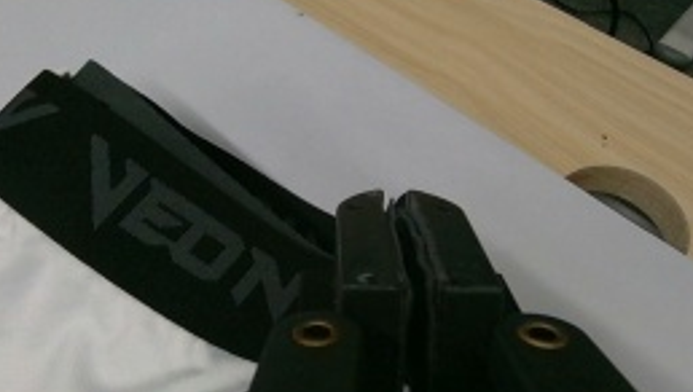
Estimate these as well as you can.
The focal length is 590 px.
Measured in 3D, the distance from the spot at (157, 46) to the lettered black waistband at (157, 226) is 4.4 inches.
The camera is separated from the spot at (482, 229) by 7.5 inches.
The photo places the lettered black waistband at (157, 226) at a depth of 6.0 inches.
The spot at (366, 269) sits 3.2 inches from the camera.
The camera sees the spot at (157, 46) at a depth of 9.3 inches.
